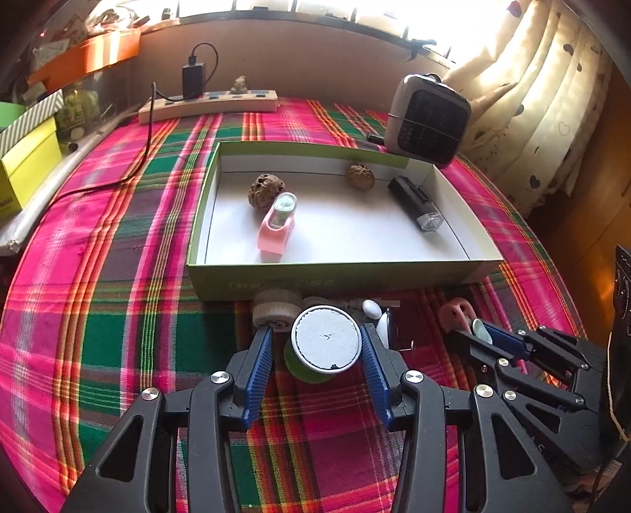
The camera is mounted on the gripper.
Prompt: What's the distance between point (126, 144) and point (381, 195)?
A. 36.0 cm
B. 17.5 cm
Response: A

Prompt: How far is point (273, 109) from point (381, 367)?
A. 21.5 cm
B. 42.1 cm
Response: B

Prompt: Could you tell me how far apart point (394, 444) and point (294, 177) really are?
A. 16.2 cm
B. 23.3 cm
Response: B

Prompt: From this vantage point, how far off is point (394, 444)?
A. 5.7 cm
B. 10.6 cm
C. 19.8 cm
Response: B

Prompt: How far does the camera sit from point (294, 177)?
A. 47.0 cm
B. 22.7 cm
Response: B

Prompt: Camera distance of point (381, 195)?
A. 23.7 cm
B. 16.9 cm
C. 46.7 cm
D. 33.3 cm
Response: A

